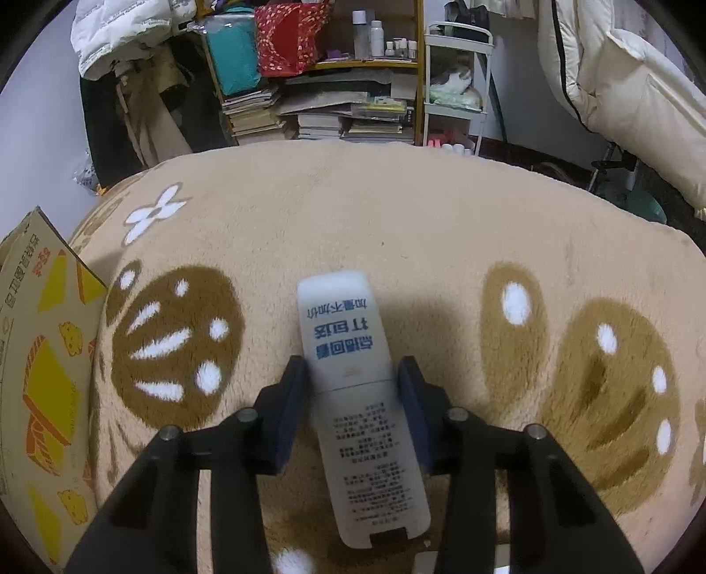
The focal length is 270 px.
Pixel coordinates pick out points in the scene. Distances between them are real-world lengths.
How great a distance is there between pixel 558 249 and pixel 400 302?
0.138m

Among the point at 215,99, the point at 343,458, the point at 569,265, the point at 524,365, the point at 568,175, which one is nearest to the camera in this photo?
the point at 343,458

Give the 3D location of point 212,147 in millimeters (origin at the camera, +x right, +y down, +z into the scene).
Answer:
(-557, -581, 863)

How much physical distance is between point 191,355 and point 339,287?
0.097 metres

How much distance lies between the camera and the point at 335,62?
597 millimetres

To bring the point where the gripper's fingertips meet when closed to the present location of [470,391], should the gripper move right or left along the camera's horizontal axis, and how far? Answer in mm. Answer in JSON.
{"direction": "right", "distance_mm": 56}

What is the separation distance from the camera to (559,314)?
13.3 cm

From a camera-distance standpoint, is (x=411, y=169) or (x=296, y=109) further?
(x=296, y=109)

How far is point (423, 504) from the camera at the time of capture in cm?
8.5

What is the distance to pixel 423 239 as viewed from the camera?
175mm

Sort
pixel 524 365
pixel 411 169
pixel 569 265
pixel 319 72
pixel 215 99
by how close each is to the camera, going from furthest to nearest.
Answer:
pixel 215 99 > pixel 319 72 > pixel 411 169 > pixel 569 265 > pixel 524 365

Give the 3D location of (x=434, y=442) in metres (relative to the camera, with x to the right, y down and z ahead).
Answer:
(0.024, 0.043, 0.068)

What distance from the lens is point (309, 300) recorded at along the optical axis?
5.20 inches

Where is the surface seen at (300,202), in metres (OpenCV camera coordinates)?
(-0.041, -0.072, 0.204)

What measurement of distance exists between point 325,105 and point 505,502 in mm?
974

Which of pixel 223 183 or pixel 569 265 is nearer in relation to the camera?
pixel 569 265

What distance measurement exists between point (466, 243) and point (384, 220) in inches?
2.35

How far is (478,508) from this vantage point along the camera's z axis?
42mm

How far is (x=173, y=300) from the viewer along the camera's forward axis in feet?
0.514

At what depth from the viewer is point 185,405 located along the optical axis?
122mm

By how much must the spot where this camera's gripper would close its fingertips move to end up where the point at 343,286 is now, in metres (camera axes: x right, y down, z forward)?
(-0.005, -0.040, 0.006)

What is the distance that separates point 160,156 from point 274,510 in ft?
3.731

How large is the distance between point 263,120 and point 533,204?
0.893 meters

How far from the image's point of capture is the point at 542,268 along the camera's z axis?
0.154 meters

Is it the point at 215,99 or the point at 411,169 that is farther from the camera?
the point at 215,99

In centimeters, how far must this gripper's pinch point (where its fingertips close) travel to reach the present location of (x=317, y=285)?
4.5

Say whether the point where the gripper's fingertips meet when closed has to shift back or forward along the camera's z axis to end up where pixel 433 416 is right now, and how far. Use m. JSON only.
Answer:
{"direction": "back", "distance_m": 0.051}
